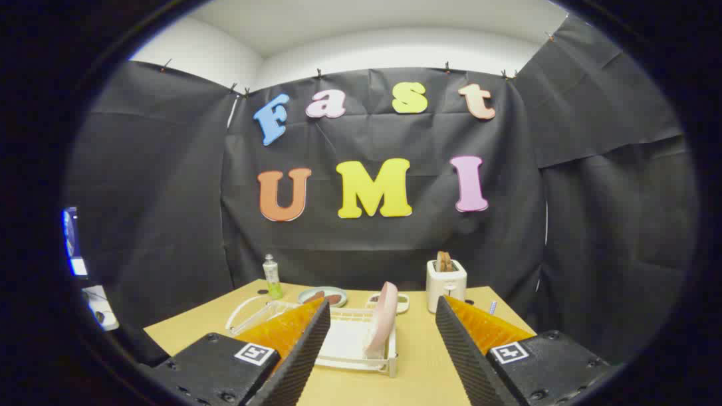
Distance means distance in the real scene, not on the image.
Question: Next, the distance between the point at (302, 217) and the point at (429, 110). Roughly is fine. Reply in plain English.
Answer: Best guess: 0.87 m.

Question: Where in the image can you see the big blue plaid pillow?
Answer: I can't find the big blue plaid pillow in this picture.

